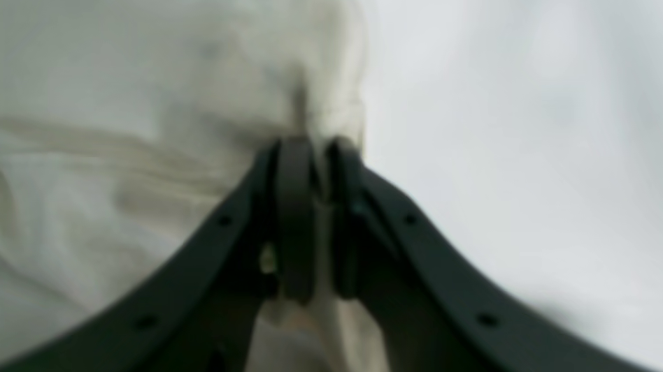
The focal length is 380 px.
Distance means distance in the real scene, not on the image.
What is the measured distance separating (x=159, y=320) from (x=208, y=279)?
11 mm

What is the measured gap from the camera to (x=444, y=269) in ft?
0.230

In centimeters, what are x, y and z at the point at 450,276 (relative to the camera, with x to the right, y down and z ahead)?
(2.1, 1.6, 6.8)

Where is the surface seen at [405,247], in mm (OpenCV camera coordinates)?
(14, 12, 75)

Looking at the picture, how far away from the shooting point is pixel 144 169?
0.123 meters

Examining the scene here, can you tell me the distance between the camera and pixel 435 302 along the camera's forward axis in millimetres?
63

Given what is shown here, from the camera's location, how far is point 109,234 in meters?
0.120

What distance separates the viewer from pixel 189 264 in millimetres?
70

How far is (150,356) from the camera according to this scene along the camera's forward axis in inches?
1.99

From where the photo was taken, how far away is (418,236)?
0.259 feet

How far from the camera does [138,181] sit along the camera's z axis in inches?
4.84

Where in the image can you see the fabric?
[80,72]
